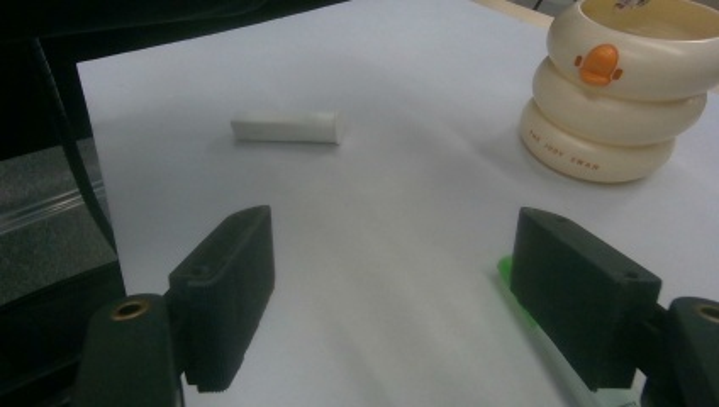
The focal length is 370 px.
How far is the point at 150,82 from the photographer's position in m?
0.38

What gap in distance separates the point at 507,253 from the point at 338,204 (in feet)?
0.37

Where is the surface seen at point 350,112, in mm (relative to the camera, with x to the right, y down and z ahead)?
(-8, -82, 335)

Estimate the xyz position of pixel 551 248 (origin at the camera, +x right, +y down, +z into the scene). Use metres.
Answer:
(0.045, 0.010, 0.085)

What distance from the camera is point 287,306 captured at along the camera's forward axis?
0.20 m

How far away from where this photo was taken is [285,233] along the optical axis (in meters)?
0.24

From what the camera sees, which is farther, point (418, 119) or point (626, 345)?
point (418, 119)

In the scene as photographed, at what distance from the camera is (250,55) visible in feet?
1.37

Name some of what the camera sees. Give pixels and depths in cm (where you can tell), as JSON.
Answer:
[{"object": "green-capped marker", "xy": [507, 270]}, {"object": "cream ringed pot", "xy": [623, 94], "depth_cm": 21.2}, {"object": "white block", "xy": [289, 128], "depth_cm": 29.3}]

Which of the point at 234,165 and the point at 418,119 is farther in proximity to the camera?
the point at 418,119

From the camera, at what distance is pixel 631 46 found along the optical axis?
0.650 ft

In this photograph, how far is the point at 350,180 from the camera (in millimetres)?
272

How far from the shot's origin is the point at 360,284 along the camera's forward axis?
212mm

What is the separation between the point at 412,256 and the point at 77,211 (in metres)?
1.31

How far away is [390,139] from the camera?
30.6 cm

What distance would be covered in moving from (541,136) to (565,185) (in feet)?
0.13

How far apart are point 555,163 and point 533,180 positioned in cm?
1.9

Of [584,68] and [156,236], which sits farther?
[156,236]
